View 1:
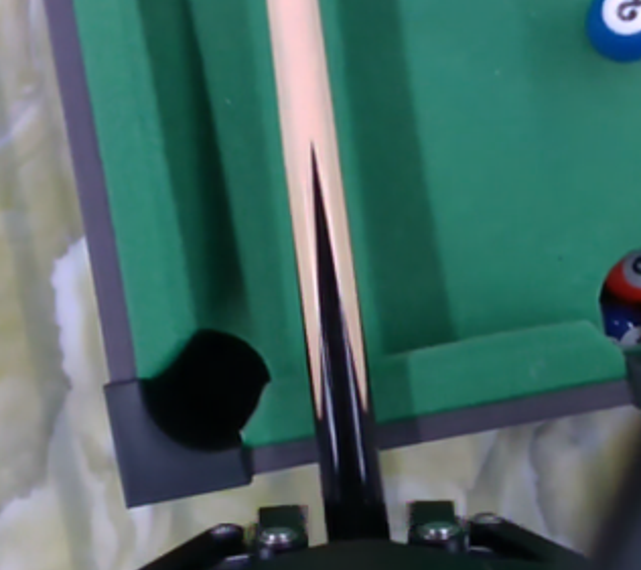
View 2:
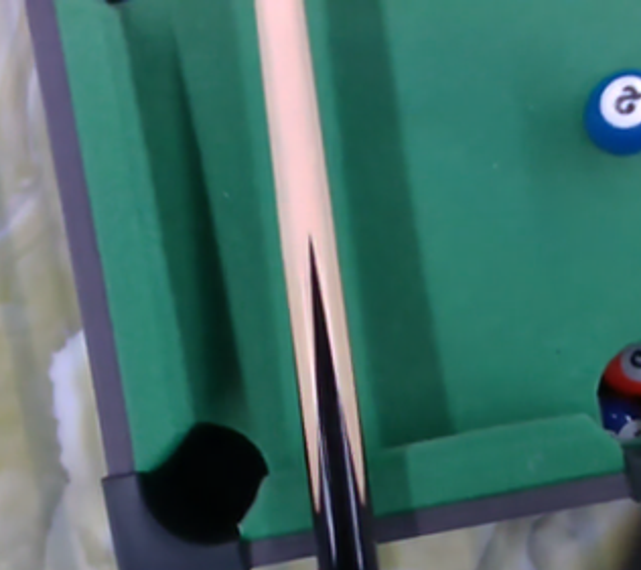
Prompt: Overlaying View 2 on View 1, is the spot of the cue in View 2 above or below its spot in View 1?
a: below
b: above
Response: a

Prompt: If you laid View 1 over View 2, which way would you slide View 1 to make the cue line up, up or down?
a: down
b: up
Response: a

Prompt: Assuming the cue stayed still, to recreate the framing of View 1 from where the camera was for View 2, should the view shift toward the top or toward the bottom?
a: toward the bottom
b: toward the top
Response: a

